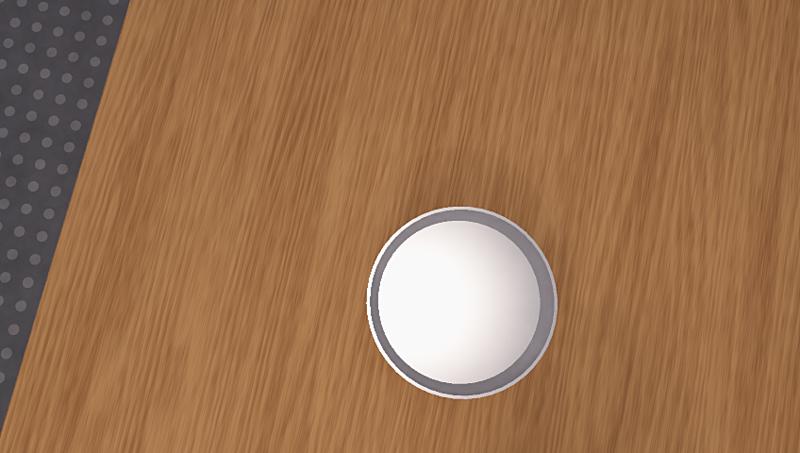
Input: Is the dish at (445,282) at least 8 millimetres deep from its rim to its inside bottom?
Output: yes
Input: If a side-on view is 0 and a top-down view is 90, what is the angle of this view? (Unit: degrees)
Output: 82
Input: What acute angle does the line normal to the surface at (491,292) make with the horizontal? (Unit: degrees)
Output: 90
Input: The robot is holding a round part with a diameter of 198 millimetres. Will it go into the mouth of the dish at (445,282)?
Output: no
